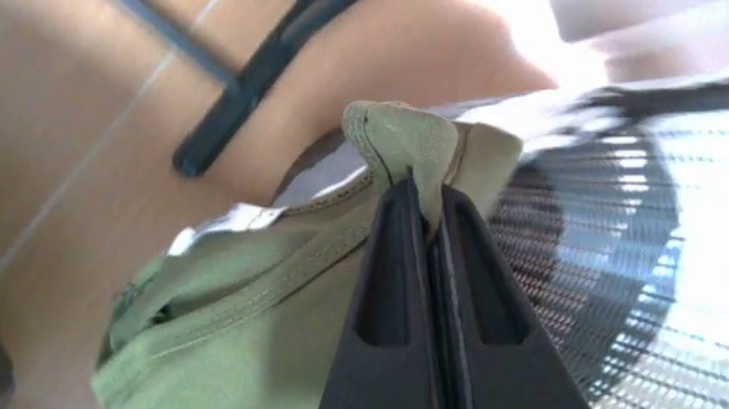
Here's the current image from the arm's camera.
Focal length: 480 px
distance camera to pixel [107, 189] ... 54 cm.
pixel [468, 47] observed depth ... 70 cm.
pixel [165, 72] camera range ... 55 cm.
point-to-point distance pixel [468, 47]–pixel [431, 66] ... 7 cm.
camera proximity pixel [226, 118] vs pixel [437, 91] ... Pixel [226, 118].
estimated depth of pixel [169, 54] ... 55 cm.
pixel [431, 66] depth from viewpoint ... 68 cm.
